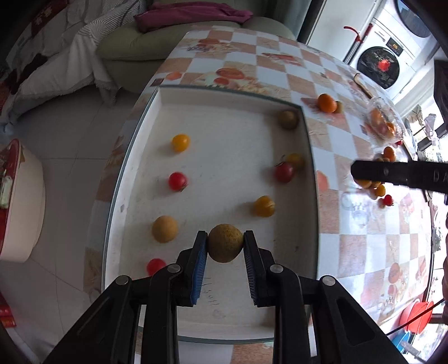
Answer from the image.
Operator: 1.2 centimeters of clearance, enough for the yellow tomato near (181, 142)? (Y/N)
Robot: N
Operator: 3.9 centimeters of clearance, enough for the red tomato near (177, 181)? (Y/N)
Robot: Y
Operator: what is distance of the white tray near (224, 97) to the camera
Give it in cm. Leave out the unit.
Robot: 21.5
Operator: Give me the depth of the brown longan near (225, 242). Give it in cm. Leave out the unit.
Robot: 10.6
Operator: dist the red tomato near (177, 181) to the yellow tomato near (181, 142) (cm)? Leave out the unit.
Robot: 4.8
